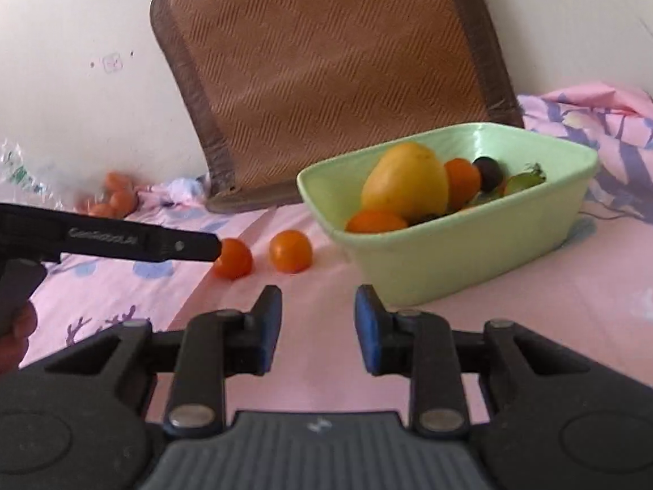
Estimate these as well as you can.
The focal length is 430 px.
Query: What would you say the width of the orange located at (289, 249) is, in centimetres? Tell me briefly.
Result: The orange located at (289, 249) is roughly 3.0 centimetres across.
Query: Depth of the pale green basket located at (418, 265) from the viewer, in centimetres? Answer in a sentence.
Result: From the lens, the pale green basket located at (418, 265) is about 20.2 centimetres away.
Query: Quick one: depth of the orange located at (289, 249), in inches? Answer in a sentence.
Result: The camera sees the orange located at (289, 249) at a depth of 11.2 inches.
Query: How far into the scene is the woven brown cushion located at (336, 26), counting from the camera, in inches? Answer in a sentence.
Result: Measured from the camera, the woven brown cushion located at (336, 26) is 17.8 inches away.
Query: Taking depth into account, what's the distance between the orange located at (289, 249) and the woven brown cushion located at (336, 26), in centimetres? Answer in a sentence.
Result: Going straight from the orange located at (289, 249) to the woven brown cushion located at (336, 26) covers 28.4 centimetres.
